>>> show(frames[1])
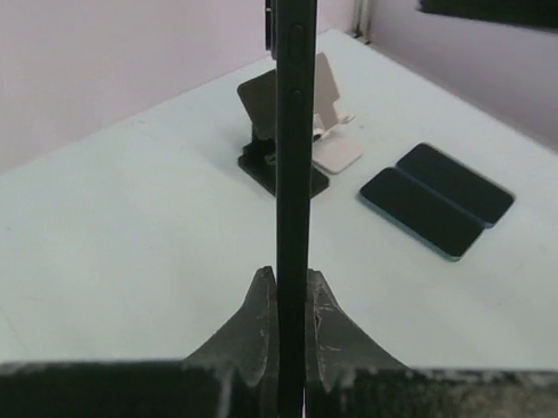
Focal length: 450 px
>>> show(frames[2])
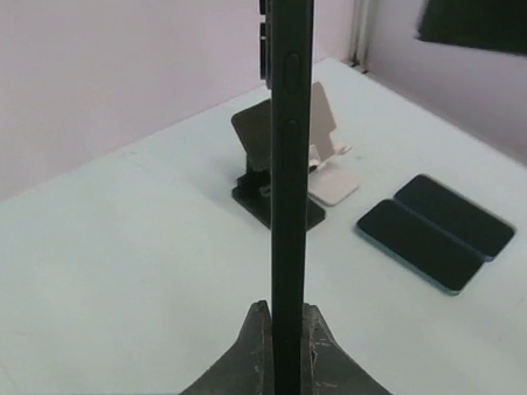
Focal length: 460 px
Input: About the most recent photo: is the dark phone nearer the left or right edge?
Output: Right.
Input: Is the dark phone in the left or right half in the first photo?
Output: Right.
